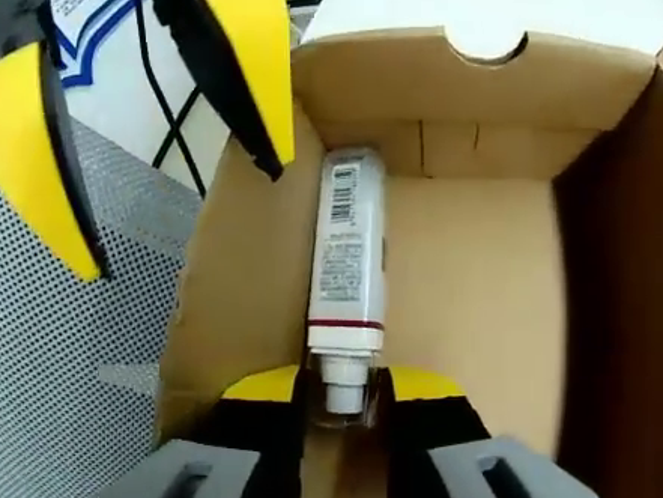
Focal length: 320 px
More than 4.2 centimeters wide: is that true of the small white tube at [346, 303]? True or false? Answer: false
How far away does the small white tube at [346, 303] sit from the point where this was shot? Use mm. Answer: 120 millimeters
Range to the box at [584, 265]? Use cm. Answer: 11.9 centimeters
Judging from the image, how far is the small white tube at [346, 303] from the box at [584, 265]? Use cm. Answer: 11.6 centimeters
